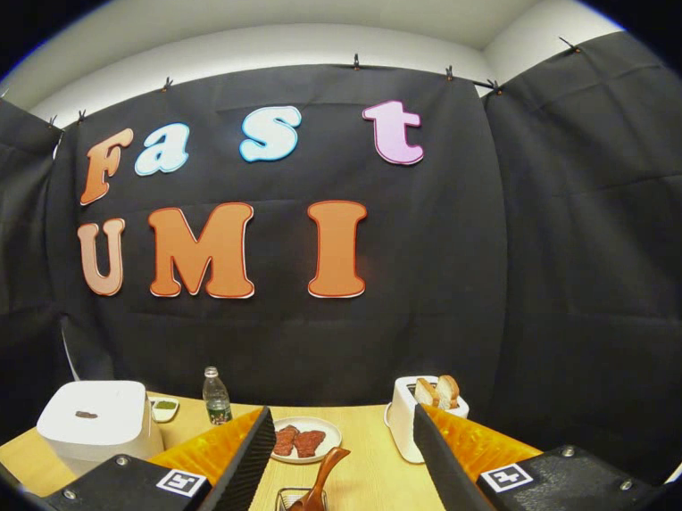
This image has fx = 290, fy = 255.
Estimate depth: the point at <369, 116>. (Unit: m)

0.827 meters or so.

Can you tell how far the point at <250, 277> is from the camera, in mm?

794 millimeters from the camera.

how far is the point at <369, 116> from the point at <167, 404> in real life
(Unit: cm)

I'd say 121.6 centimeters.

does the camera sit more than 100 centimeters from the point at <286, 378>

no

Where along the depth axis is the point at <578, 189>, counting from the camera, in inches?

Depth: 22.8 inches.

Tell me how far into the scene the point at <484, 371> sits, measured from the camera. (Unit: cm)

Close to 81.5 centimeters.

